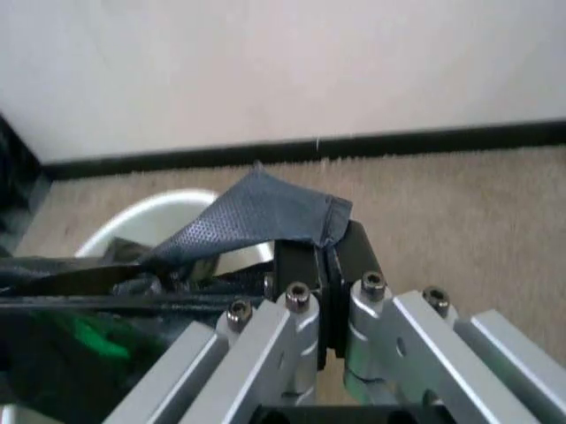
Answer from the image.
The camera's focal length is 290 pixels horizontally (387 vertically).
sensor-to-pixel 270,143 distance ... 0.693 m
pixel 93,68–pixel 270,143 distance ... 0.397 m
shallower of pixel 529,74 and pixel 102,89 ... pixel 529,74
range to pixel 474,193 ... 0.600 m
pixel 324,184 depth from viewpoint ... 0.677 m
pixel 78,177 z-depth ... 0.809 m
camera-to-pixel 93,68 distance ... 0.603 m
